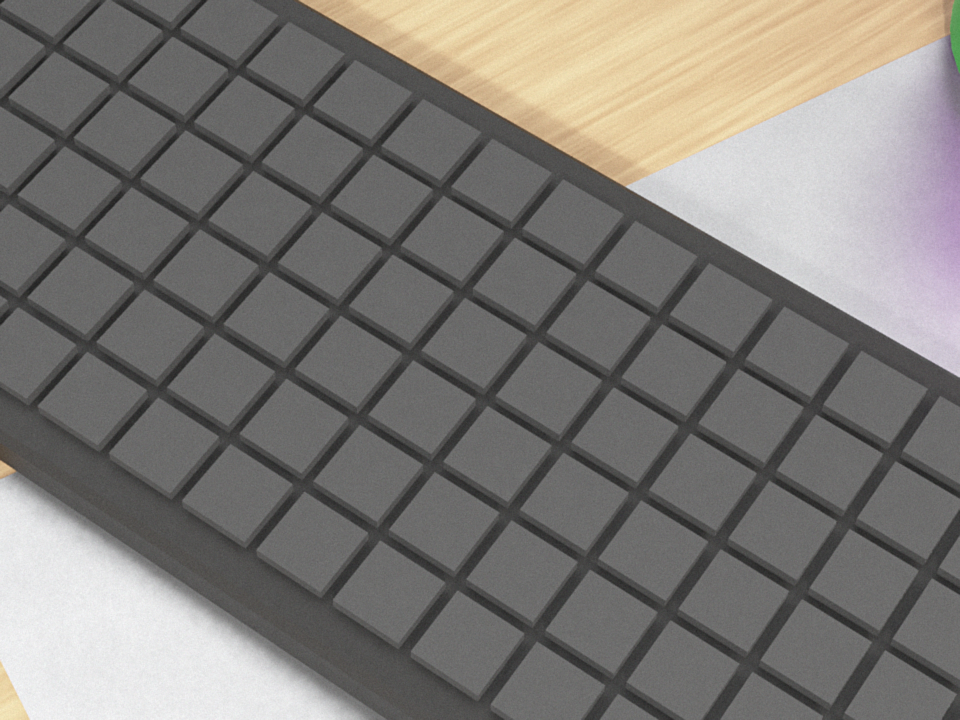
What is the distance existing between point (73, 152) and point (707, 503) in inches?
6.34

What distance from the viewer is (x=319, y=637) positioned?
444mm

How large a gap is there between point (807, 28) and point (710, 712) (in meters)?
0.185

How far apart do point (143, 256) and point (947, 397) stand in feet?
0.572

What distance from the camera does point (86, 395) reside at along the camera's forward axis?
1.534 ft

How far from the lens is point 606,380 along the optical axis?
0.476 meters

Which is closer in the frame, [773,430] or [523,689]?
[523,689]

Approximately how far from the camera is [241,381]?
47.0cm

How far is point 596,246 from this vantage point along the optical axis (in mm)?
489

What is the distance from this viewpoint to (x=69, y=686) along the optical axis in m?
0.453

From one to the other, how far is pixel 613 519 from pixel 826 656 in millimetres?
51

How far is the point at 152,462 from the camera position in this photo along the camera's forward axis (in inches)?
18.11

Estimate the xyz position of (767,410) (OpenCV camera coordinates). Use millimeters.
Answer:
(60, 11, 469)

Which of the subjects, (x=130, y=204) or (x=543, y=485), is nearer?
(x=543, y=485)

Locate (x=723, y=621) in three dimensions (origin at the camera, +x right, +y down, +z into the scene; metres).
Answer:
(0.048, 0.052, 0.445)

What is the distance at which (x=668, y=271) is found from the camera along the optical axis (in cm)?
48.6

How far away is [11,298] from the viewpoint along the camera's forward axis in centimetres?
48.3

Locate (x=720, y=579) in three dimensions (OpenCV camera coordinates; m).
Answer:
(0.048, 0.044, 0.449)

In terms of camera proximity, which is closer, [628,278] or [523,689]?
[523,689]

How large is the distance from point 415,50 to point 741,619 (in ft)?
0.555

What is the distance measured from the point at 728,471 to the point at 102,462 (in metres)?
0.129
